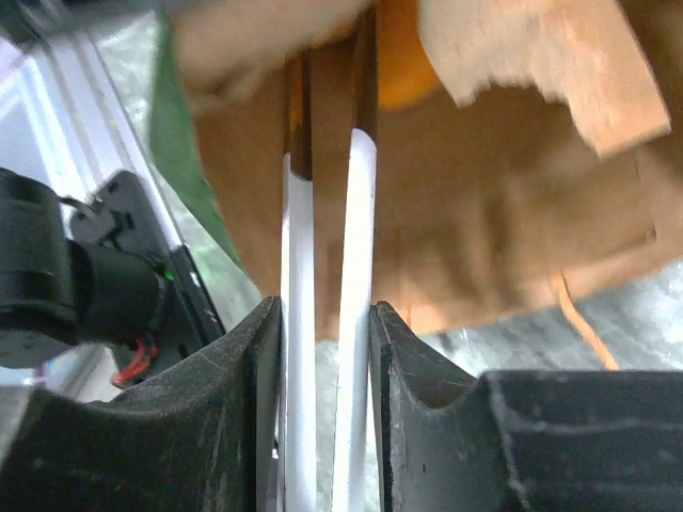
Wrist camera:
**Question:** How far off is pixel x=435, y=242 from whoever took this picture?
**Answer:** 24.6 centimeters

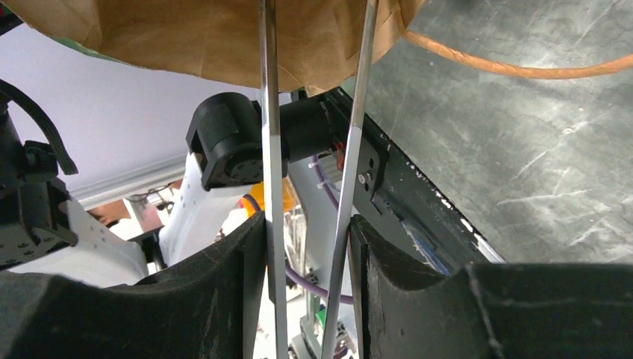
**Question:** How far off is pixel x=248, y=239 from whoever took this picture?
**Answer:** 10.7 centimeters

